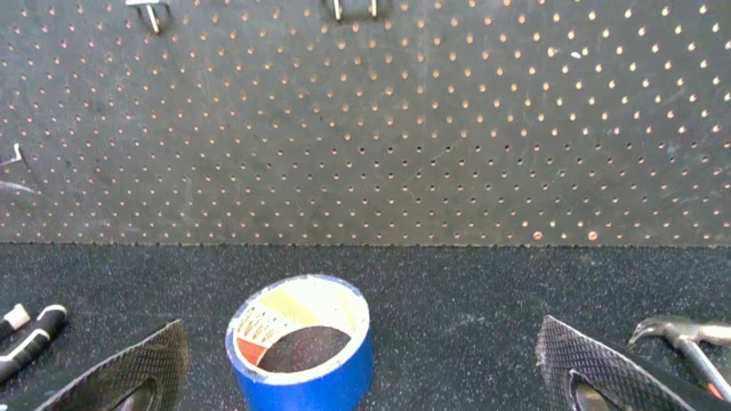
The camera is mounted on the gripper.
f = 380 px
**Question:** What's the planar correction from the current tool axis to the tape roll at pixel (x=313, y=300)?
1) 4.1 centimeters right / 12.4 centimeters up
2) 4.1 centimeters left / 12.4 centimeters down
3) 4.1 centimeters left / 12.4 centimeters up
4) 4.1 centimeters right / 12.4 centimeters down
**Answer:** 2

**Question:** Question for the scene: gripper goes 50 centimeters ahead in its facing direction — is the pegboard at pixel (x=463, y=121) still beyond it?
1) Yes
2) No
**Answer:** 2

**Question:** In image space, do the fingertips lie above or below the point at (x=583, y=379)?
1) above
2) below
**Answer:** 1

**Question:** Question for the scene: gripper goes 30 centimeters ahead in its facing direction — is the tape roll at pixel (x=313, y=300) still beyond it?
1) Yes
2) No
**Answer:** 2

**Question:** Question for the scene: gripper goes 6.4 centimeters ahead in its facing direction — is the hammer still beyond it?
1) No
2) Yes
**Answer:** 2

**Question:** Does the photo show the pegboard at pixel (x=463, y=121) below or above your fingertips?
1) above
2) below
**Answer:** 1

